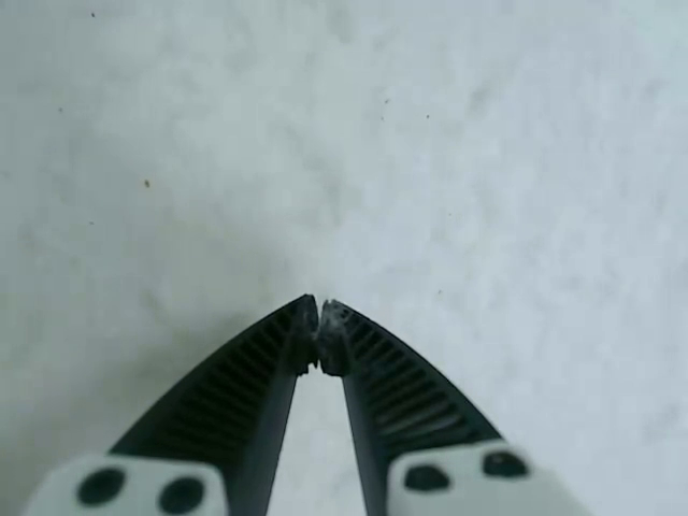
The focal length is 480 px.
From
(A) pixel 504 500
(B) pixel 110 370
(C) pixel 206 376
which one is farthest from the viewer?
(B) pixel 110 370

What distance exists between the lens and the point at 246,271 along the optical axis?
0.518 ft

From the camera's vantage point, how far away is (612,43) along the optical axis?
19.4 cm

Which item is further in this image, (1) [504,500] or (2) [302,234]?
(2) [302,234]

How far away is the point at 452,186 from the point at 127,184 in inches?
4.30

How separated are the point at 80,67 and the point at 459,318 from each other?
0.149 meters

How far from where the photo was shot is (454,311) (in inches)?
6.76

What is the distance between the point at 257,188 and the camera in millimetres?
161

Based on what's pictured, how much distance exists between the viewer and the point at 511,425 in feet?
0.565

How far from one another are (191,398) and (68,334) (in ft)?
0.225

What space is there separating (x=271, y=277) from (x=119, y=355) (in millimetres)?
51

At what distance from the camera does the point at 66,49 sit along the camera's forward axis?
0.152 meters

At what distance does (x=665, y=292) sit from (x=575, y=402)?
55 millimetres

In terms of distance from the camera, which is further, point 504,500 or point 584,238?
point 584,238

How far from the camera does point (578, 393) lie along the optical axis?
178 millimetres

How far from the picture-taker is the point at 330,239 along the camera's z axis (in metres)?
0.165

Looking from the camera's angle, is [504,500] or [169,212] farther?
[169,212]

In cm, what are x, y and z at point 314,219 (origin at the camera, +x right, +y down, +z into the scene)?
(-1.3, -1.3, 16.4)

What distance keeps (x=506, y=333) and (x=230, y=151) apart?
11.6 cm

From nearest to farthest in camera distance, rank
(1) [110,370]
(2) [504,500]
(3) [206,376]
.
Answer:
(2) [504,500], (3) [206,376], (1) [110,370]

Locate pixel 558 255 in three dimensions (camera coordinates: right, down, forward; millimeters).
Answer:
(77, -1, 182)

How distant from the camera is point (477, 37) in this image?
0.185 metres

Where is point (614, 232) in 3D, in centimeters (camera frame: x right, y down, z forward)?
(9.8, -1.0, 18.4)
